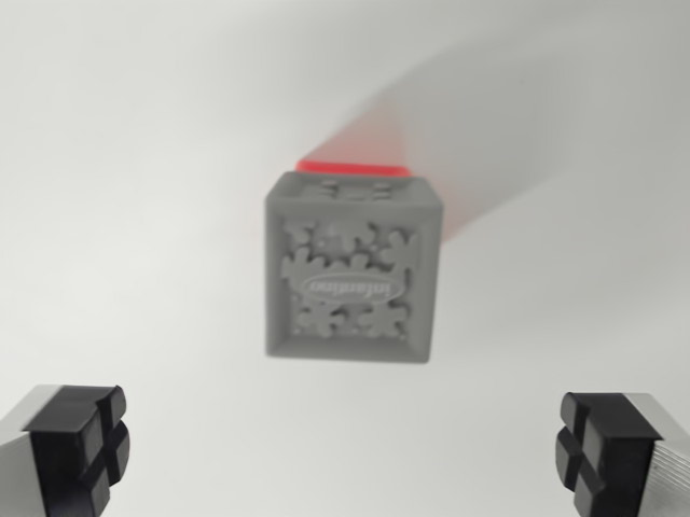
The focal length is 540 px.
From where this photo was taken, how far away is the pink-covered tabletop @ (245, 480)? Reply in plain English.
This photo doesn't show any pink-covered tabletop.
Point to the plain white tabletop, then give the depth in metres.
(129, 162), 0.264 m
